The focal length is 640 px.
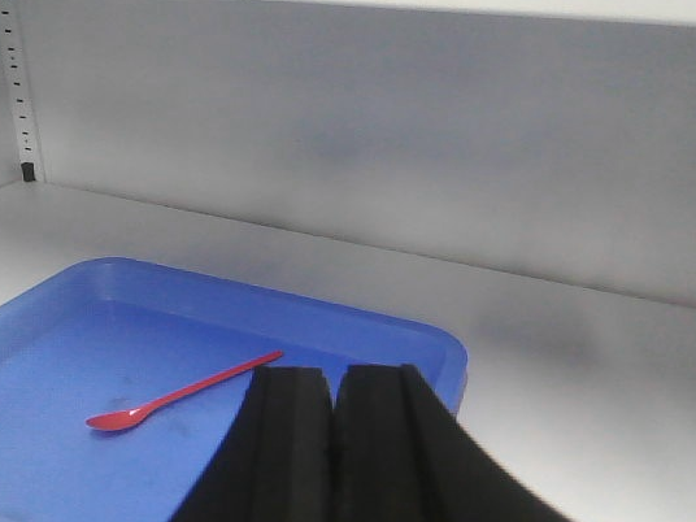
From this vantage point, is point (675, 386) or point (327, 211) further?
point (327, 211)

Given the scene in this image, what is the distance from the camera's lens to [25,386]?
42.7 centimetres

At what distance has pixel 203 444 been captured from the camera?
15.23 inches

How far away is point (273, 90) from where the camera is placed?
0.637 m

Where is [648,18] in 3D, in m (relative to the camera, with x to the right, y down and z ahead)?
(0.087, -0.070, 0.189)

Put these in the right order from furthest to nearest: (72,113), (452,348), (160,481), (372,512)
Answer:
1. (72,113)
2. (452,348)
3. (160,481)
4. (372,512)

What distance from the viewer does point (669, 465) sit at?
1.301ft

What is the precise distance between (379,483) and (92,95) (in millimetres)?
724

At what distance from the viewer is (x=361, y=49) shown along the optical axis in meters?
0.591

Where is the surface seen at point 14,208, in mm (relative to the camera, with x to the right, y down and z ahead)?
(-367, -58, 708)

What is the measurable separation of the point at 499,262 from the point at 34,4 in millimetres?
566

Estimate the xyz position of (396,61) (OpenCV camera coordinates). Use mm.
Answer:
(44, -181, 584)

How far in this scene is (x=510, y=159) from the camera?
1.914ft

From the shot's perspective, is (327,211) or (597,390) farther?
(327,211)

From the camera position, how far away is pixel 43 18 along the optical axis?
0.698 metres

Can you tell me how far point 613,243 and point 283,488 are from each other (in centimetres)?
55.5

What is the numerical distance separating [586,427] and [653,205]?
23.1cm

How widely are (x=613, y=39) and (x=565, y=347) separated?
24.7cm

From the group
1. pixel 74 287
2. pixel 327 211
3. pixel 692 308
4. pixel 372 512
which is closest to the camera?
pixel 372 512

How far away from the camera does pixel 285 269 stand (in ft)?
1.979

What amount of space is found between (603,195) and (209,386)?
1.212 feet

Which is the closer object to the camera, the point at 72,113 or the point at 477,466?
the point at 477,466

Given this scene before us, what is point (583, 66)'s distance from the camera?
532 millimetres
